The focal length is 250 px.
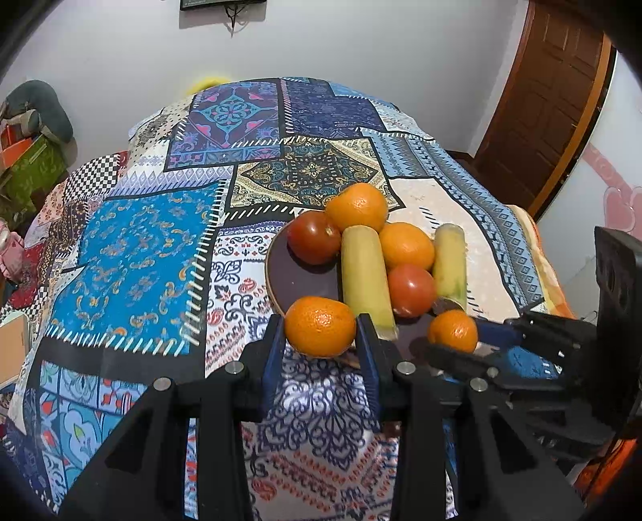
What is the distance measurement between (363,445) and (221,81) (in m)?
1.39

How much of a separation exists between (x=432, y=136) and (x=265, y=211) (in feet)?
6.19

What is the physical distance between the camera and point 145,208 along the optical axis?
11.63 inches

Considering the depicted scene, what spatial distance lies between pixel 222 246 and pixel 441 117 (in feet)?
6.42

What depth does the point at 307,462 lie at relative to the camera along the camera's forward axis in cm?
12.0

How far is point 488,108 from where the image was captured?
57.59 inches

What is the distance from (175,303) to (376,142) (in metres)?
0.41

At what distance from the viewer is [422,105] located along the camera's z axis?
1389mm

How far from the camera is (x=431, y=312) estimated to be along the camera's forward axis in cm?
21.8

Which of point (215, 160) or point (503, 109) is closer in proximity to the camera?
point (215, 160)

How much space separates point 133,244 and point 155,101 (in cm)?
117.4

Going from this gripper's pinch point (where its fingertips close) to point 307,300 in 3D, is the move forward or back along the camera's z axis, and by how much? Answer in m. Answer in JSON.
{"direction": "back", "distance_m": 0.018}

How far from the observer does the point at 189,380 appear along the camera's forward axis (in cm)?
14.7

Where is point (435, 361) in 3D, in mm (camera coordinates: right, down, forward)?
(73, 66, 137)

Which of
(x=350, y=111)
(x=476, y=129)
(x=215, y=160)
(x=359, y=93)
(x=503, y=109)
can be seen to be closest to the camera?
(x=215, y=160)

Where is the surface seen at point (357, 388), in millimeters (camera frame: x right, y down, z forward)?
(27, 96, 164)

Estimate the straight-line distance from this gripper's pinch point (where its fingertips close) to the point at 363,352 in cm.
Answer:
4.0

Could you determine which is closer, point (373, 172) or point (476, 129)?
point (373, 172)

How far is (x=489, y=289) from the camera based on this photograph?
245 millimetres

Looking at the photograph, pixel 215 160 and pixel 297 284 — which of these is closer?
pixel 297 284

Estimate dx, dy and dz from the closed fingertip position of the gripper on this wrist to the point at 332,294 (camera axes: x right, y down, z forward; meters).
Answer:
(0.009, -0.003, 0.087)

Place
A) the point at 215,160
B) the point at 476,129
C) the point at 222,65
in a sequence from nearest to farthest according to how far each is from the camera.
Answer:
the point at 215,160
the point at 222,65
the point at 476,129

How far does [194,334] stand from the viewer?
0.17 m

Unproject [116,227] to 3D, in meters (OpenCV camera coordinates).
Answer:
(-0.303, -0.046, 0.268)

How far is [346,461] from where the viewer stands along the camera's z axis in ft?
0.40

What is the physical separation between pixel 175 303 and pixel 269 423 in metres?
0.12

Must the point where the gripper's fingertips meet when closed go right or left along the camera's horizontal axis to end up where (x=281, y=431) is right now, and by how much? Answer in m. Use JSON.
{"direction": "left", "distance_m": 0.027}
